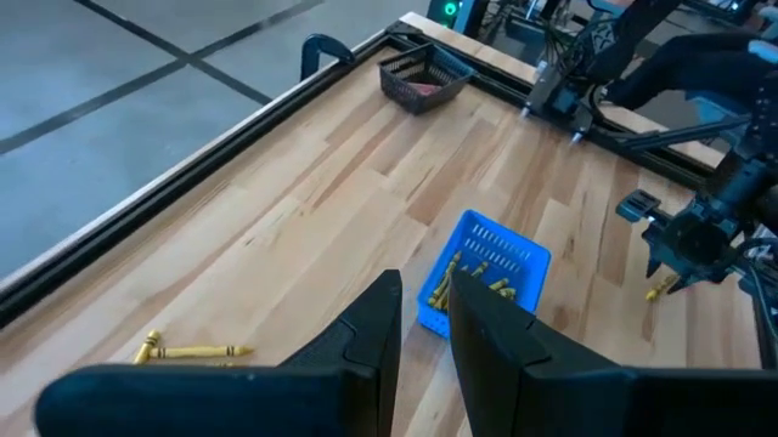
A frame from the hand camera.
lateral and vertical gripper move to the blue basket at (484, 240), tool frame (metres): right 0.105; down 0.136
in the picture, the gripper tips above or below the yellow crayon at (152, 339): above
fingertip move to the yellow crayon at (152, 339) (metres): left 0.238; down 0.176; forward 0.213
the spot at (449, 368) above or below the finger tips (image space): below
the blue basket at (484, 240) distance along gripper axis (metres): 0.360
